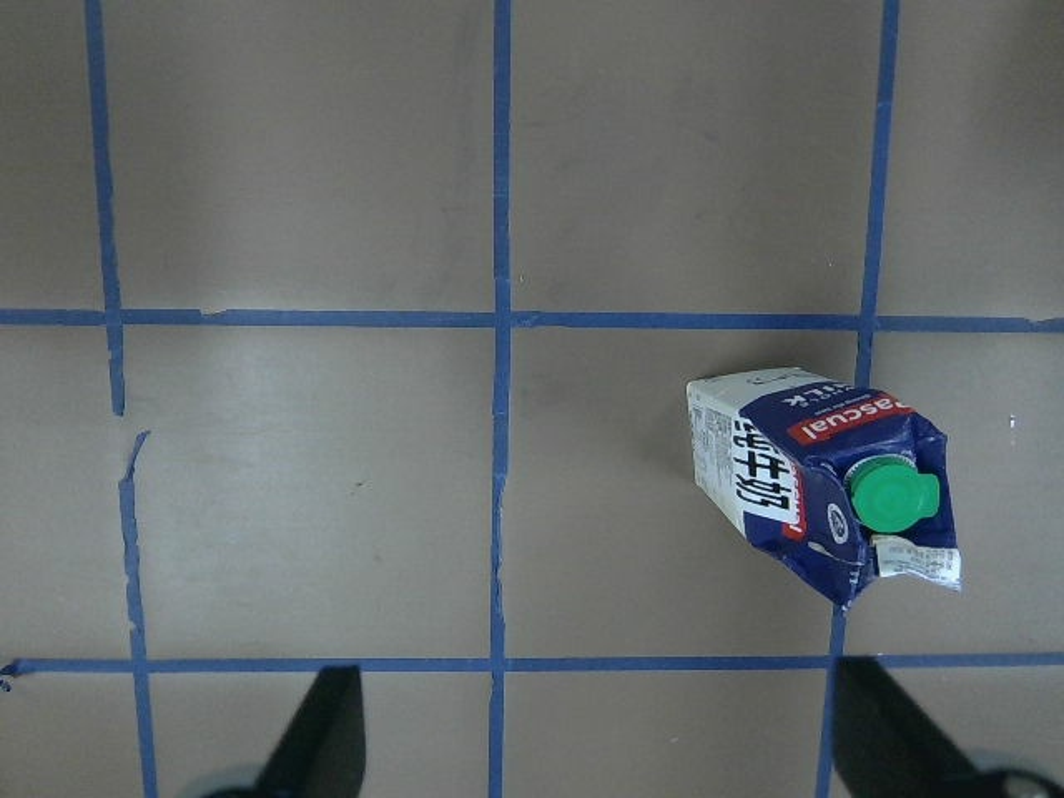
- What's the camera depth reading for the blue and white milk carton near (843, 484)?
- 33.0 centimeters
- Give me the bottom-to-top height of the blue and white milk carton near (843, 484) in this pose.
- 19.7 centimeters
